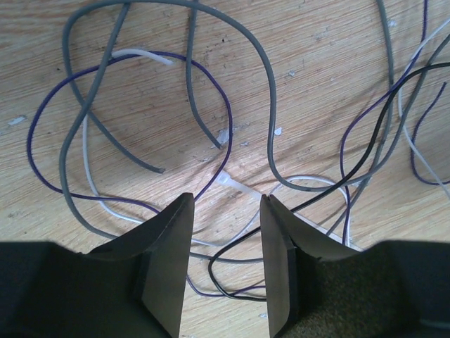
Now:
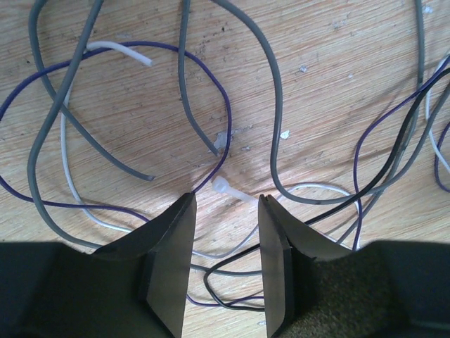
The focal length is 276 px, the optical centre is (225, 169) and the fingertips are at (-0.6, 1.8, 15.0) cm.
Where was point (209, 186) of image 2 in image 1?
[212, 179]
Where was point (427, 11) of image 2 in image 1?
[392, 25]
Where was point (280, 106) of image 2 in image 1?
[274, 105]
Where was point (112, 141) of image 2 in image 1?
[128, 138]
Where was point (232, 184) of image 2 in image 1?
[233, 176]
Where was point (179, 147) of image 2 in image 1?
[186, 143]
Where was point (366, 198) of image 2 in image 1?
[353, 189]
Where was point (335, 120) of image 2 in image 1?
[321, 117]
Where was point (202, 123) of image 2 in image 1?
[206, 121]
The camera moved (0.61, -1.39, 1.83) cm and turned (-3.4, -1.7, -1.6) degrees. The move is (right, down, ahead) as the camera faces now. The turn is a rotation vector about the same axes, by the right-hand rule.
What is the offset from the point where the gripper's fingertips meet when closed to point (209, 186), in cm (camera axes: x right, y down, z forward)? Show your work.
Same point in image 1: (212, 179)
Lens distortion: small
Corrected for the turn = (212, 179) rotated by (3.4, 1.7, 1.6) degrees = (220, 162)
Parallax in y = 162 - 186 = -24 px
Pixels from centre = 162 - 169 = -7 px
Depth = (focal length · move down - pixels from centre · move ahead) / parallax = (276 · (-1.39) - (-7) · 1.83) / (-24) = (-383.64 - (-12.81)) / (-24) = -370.83 / (-24) = 15.5 cm
Right of the camera = (x - centre x) · depth / focal length = (209 - 225) · 15.5 / 276 = -0.9 cm
Down from the camera = (y - centre y) · depth / focal length = (186 - 169) · 15.5 / 276 = 1.0 cm
Offset = (right, down, depth) - fingertips = (-0.9, 1.0, 15.5) - (-0.6, 1.8, 15.0) = (-0.3, -0.8, 0.5) cm
Between the fingers? maybe
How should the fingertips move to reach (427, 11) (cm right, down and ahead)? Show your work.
Same point in image 1: (392, 25)
Lens distortion: small
Corrected for the turn = (392, 25) rotated by (3.4, 1.7, 1.6) degrees = (414, 6)
Parallax in x = 414 - 427 = -13 px
Pixels from centre = 414 - 225 = 189 px
Depth = (focal length · move right - pixels from centre · move ahead) / parallax = (276 · 0.61 - 189 · 1.83) / (-13) = (168.36 - 345.87) / (-13) = -177.51 / (-13) = 13.7 cm
Right of the camera = (x - centre x) · depth / focal length = (427 - 225) · 13.7 / 276 = 10.0 cm
Down from the camera = (y - centre y) · depth / focal length = (11 - 169) · 13.7 / 276 = -7.8 cm
Offset = (right, down, depth) - fingertips = (10.0, -7.8, 13.7) - (-0.6, 1.8, 15.0) = (10.6, -9.6, -1.3) cm
Between the fingers? no
